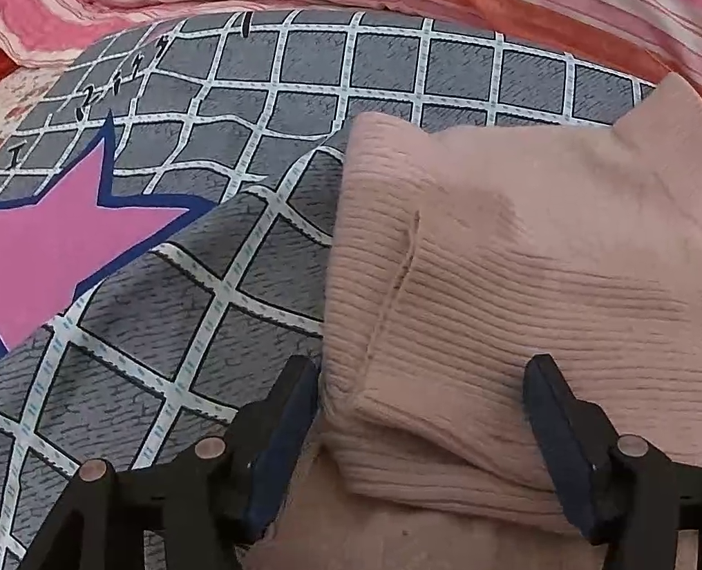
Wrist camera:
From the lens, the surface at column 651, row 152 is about 16.6 cm away.
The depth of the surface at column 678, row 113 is 15.7 cm.
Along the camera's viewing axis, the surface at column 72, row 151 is 20.7 cm out.
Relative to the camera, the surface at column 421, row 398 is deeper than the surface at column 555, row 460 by 2.6 cm.
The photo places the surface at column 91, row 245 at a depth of 16.3 cm.
